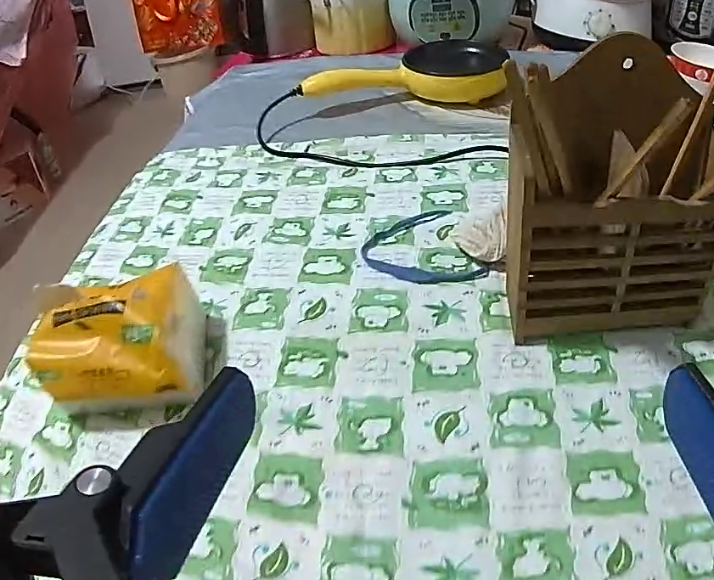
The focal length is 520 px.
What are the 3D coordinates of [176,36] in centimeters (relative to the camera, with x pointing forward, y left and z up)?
(170.6, 71.6, 90.1)

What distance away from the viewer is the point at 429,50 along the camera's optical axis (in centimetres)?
67.3

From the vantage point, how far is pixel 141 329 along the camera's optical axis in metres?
0.314

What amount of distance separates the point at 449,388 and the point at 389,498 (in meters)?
0.085

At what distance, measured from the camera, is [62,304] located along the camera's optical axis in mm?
323

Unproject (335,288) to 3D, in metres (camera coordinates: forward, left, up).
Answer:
(0.408, 0.017, 0.001)

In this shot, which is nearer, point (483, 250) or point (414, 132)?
point (483, 250)

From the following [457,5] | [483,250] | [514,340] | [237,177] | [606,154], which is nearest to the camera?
[606,154]

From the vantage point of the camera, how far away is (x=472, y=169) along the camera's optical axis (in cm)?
50.6

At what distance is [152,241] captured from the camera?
49.3cm

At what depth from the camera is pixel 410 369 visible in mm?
347

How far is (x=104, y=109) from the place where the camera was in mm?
2219

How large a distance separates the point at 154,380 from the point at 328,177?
0.286 meters

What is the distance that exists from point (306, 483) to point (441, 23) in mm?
726

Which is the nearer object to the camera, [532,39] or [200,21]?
[532,39]

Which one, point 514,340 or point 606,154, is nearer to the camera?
point 606,154

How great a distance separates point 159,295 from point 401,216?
0.229m

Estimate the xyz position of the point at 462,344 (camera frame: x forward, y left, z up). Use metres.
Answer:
(0.355, -0.072, -0.038)

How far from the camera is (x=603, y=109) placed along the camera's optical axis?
0.283 m

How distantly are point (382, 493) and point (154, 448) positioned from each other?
8.72 inches

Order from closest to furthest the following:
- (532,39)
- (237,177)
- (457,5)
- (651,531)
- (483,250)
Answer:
(651,531)
(483,250)
(237,177)
(457,5)
(532,39)

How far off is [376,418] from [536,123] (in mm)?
201

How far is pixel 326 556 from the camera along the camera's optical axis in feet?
0.866
